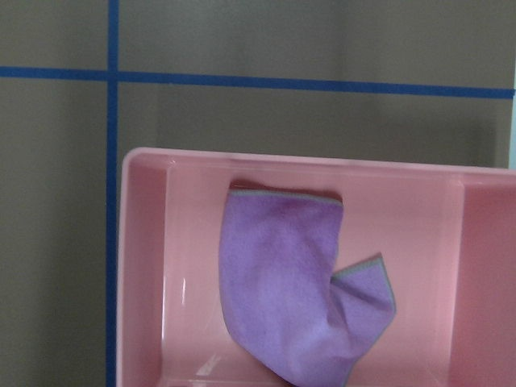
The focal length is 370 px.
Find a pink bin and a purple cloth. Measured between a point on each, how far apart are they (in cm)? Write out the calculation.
Pink bin: at (439, 222), depth: about 38.0 cm
Purple cloth: at (307, 322), depth: about 34.6 cm
Gap in the image plane: about 16.6 cm
Depth gap = 38.0 - 34.6 = 3.4 cm
Distance = sqrt(gap in the image plane^2 + depth gap^2) = sqrt(16.6^2 + 3.4^2) = 16.9 cm
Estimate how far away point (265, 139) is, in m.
0.37
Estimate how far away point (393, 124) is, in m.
0.38
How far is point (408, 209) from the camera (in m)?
0.38
